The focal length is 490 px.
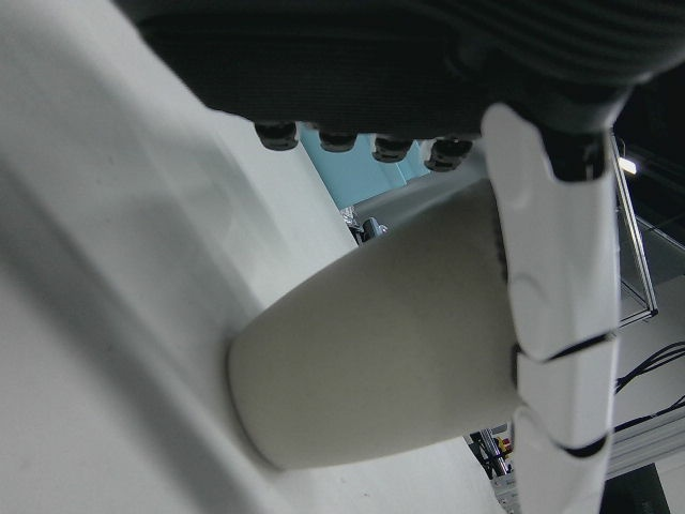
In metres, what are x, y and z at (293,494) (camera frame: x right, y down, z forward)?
(-0.018, 0.085, 0.177)

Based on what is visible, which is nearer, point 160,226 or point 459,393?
point 459,393

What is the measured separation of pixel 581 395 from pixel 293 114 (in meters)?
0.073

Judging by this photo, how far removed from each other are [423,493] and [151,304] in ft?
0.950

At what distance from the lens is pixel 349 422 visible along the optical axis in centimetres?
14.2

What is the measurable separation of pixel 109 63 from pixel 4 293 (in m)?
0.125

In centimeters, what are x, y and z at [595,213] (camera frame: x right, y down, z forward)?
(3.9, -0.6, 7.7)

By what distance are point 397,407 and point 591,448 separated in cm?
5.1

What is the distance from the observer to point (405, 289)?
0.431 feet

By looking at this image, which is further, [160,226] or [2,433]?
[160,226]

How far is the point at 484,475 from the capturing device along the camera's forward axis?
786 mm

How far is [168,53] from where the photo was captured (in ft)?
0.263

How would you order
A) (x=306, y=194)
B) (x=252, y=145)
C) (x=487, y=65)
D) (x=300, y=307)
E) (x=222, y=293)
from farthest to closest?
(x=306, y=194) → (x=252, y=145) → (x=222, y=293) → (x=300, y=307) → (x=487, y=65)

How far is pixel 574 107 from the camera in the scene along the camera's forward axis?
0.070m

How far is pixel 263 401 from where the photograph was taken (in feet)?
0.506

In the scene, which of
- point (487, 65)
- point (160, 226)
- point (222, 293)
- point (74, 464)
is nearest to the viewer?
point (487, 65)

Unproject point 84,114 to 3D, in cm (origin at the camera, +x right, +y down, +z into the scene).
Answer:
(-8.3, -4.5, 15.8)

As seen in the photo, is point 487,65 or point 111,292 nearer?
point 487,65

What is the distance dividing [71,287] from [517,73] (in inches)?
4.24

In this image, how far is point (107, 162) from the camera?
15.9 centimetres

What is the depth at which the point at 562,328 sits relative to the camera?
0.284 feet

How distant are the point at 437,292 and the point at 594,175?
5.8 cm

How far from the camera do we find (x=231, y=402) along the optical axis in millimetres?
164
